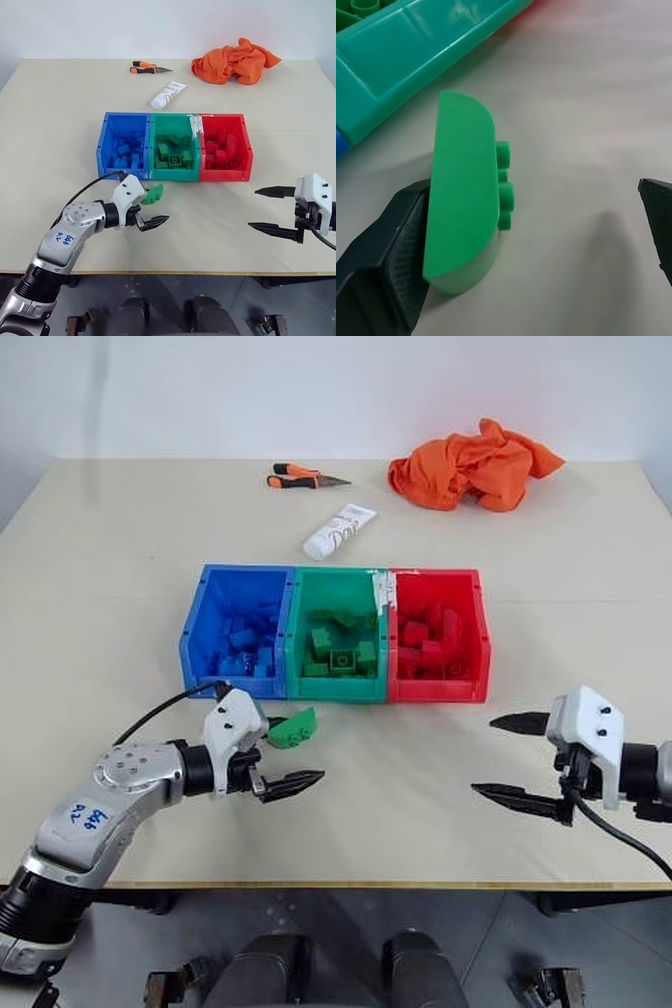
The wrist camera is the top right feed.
The distance from the camera to the single studded green block at column 462, row 195 is 7.4 cm.
Tip to tip, the single studded green block at column 462, row 195 measures about 6.1 cm.
